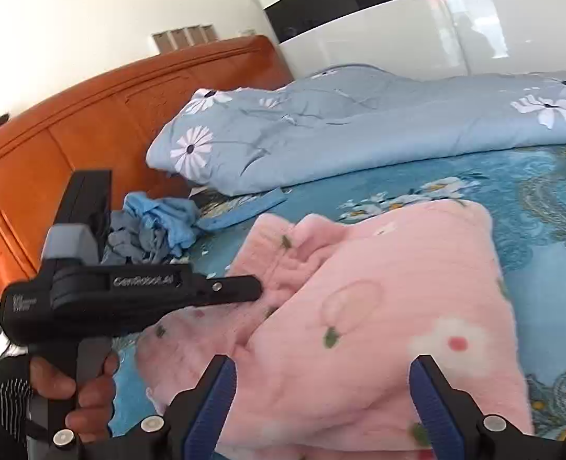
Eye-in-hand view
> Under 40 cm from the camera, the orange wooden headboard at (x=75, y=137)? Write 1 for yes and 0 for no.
0
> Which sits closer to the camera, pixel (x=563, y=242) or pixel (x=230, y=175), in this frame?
pixel (x=563, y=242)
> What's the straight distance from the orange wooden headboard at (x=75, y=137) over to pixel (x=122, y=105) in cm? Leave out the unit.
21.9
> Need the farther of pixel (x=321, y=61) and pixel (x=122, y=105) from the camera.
pixel (x=321, y=61)
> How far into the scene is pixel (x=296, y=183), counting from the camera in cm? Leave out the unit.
77.0
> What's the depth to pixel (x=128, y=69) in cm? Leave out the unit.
103.8
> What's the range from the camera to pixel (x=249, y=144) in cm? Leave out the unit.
91.5
